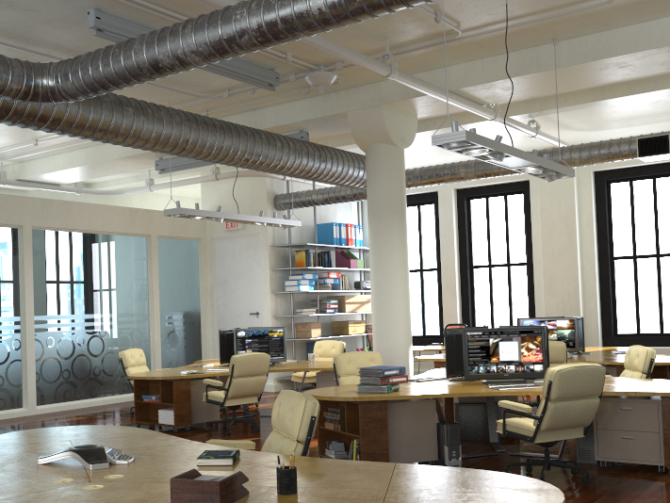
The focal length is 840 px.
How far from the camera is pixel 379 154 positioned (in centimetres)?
1134

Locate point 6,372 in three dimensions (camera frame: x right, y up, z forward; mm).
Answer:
(-5099, -1879, 12392)

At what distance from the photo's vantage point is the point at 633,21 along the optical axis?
30.8 feet

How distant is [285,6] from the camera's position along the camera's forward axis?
558 cm

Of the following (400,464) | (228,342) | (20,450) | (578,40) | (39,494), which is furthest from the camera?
(228,342)

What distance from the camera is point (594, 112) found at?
13754 mm

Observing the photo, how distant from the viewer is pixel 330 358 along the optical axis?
13.6 metres

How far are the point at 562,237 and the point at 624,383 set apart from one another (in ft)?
28.1

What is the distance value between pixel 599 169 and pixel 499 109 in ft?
17.8

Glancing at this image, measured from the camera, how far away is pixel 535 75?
33.2ft

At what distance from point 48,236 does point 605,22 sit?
344 inches

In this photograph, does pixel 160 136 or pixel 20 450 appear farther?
pixel 160 136

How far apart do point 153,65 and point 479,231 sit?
18609mm

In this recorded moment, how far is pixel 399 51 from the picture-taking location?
380 inches

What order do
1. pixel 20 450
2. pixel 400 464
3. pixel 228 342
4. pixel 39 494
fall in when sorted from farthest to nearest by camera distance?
pixel 228 342 → pixel 20 450 → pixel 400 464 → pixel 39 494

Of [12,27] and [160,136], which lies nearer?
[12,27]

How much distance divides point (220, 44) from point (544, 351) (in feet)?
15.0

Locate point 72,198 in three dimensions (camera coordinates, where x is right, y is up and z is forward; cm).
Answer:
(-561, 115, 1738)

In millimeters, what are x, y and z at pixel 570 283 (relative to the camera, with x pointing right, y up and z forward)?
(4349, -608, 16439)

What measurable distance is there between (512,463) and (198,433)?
441 cm

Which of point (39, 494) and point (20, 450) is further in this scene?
point (20, 450)

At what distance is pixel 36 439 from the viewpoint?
17.2 ft

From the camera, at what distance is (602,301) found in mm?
16558
